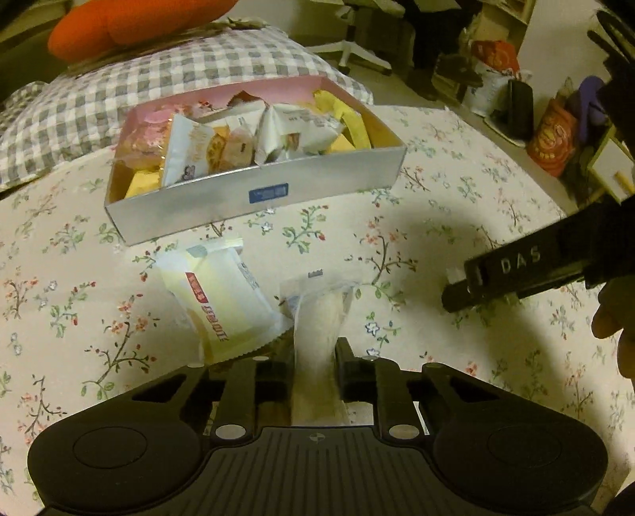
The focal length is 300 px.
### How far is the surface at (x=167, y=315) from me, looking through this camera in centimetres? Tell me briefly.
Around 17.7 centimeters.

### What's the range from the camera to the surface at (x=243, y=38) in centimetres? Tell me briefly.
It's about 36.6 centimeters away.

### What depth would a depth sensor at the camera report for the surface at (x=445, y=68) in centimetres? Tell me briefly.
It's roughly 118.2 centimeters from the lens.

